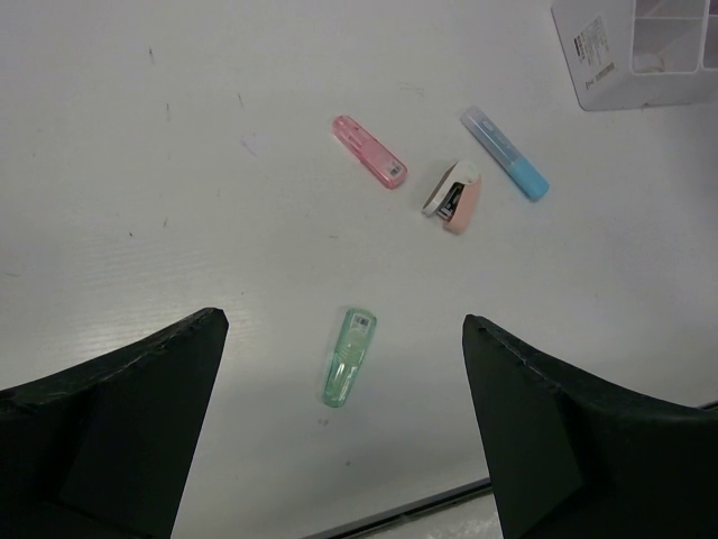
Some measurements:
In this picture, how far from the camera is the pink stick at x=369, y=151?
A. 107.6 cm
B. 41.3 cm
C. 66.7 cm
B
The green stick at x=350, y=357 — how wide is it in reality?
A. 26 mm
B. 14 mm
A
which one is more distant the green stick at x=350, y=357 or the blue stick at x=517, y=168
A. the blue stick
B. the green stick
A
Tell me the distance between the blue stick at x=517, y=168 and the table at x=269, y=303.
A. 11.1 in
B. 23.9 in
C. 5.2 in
A
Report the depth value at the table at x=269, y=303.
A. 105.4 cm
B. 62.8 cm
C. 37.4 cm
C
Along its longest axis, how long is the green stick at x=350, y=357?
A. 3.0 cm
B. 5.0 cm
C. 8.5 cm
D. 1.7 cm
C
